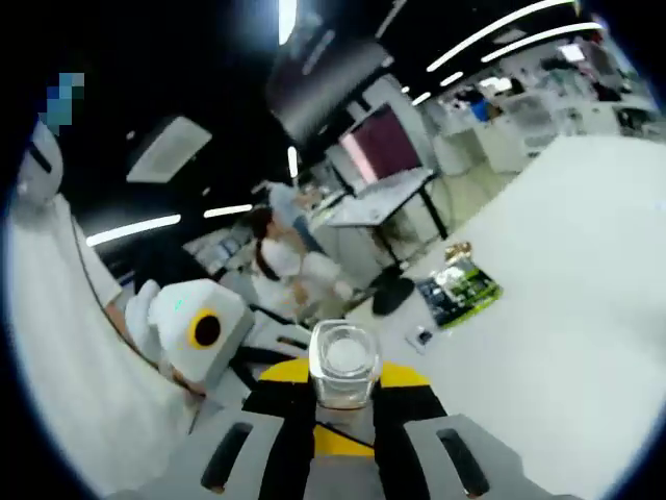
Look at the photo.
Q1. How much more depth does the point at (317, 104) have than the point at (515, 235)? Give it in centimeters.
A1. ~24.7 cm

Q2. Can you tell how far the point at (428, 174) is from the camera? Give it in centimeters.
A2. ~55.1 cm

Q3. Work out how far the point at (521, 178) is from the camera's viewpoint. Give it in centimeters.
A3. ~48.0 cm

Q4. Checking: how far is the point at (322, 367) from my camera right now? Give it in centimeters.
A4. ~8.4 cm

